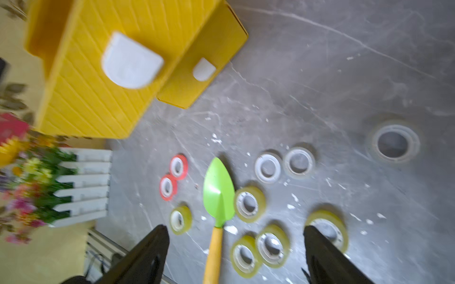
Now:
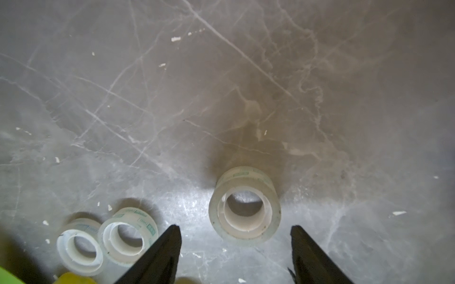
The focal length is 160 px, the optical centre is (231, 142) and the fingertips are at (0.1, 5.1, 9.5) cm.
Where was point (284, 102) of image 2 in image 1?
[427, 82]
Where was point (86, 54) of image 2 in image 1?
[298, 70]
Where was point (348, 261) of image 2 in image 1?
out of view
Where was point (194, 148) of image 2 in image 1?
[352, 113]
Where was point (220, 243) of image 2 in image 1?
[363, 179]
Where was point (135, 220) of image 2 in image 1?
[306, 152]
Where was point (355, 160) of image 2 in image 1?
out of view
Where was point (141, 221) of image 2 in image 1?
[309, 154]
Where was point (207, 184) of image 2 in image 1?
[360, 135]
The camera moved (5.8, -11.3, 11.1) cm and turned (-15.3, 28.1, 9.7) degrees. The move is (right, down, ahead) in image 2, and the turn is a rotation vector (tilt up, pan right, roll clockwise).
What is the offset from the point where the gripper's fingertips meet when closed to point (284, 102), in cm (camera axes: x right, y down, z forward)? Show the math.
Match in image 1: (427, 82)
Lens distortion: small
Corrected for the turn = (427, 82) rotated by (15.3, -28.1, -9.7) degrees = (299, 37)
Parallax in y = 37 − 102 = -65 px
Pixels from centre = 37 − 142 = -105 px
Depth = (focal length × move down − pixels from centre × move ahead) / parallax = (160 × (-11.3) − (-105) × 11.1) / (-65) = (-1808 − (-1165.5)) / (-65) = -642.5 / (-65) = 9.9 cm
Right of the camera ≈ 3.2 cm
Down from the camera ≈ -2.3 cm
From the fingertips = (right, down, depth) − fingertips = (3.2, -2.3, 9.9) − (0.1, 5.1, 9.5) = (3.1, -7.4, 0.4) cm
If I closed now, would that point be between the fingertips? no
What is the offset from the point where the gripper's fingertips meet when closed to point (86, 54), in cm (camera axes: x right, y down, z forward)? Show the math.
Match in image 1: (298, 70)
Lens distortion: small
Corrected for the turn = (298, 70) rotated by (15.3, -28.1, -9.7) degrees = (202, 12)
Parallax in x = 202 − 86 = 116 px
Pixels from centre = 202 − 231 = -29 px
Depth = (focal length × move right − pixels from centre × move ahead) / parallax = (160 × 5.8 − (-29) × 11.1) / 116 = (928 − (-321.9)) / 116 = 1249.9 / 116 = 10.8 cm
Right of the camera ≈ -9.8 cm
Down from the camera ≈ -5.5 cm
From the fingertips = (right, down, depth) − fingertips = (-9.8, -5.5, 10.8) − (0.1, 5.1, 9.5) = (-9.9, -10.6, 1.3) cm
If I closed now, would that point be between the fingertips? no
